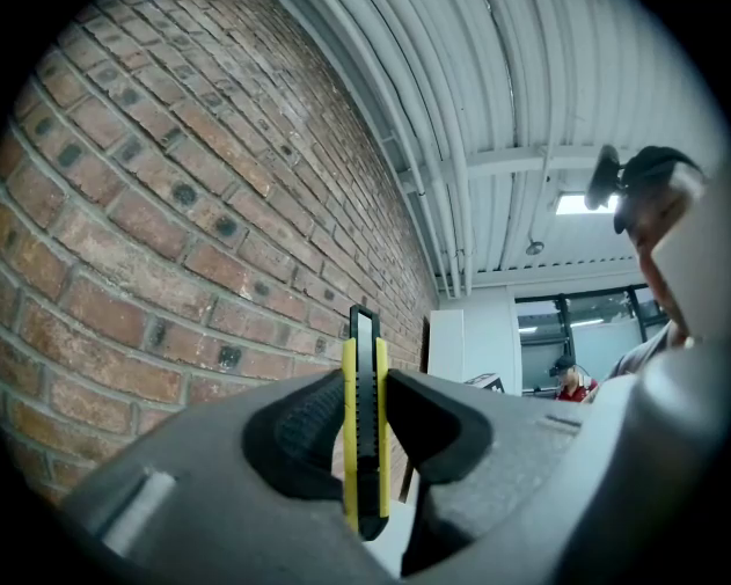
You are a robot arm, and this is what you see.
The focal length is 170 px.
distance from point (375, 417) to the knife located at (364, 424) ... 0.009m
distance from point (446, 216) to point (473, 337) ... 1.785m
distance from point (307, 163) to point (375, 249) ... 0.393m
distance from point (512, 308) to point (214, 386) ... 3.002m
